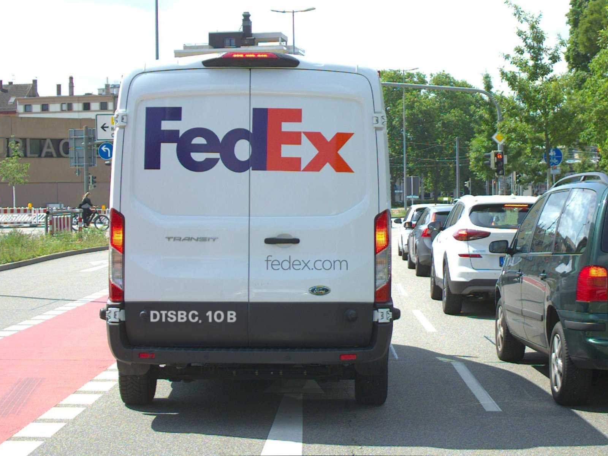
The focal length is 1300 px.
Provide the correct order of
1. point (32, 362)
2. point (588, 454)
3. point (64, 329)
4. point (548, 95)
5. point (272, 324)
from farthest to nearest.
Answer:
point (548, 95)
point (64, 329)
point (32, 362)
point (272, 324)
point (588, 454)

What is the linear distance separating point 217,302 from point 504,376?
4.02 meters

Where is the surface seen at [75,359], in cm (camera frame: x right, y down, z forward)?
(-224, 128, 1281)

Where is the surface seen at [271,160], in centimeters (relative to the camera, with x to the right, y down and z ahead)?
(-22, -45, 871)

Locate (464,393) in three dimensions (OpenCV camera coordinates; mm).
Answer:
(1313, 1344, 10664)

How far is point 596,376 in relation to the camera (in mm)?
9502

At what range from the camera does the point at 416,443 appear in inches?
331

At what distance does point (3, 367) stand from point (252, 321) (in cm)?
436

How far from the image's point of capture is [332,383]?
9.68 metres

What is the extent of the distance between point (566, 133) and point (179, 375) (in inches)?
910

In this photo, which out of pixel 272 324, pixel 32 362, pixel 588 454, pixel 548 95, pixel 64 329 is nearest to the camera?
pixel 588 454

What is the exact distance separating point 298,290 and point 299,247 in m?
0.29

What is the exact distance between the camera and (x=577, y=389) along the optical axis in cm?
951

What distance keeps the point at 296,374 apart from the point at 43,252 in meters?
22.0

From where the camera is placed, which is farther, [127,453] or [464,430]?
[464,430]

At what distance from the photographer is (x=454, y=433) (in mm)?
8821

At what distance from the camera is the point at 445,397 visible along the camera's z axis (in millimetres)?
10445

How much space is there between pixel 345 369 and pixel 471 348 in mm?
5375

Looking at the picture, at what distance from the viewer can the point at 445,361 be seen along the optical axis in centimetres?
1270

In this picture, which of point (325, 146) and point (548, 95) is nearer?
point (325, 146)

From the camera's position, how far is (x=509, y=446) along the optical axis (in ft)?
27.0

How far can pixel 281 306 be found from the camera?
28.3 ft

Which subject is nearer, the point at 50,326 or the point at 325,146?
the point at 325,146
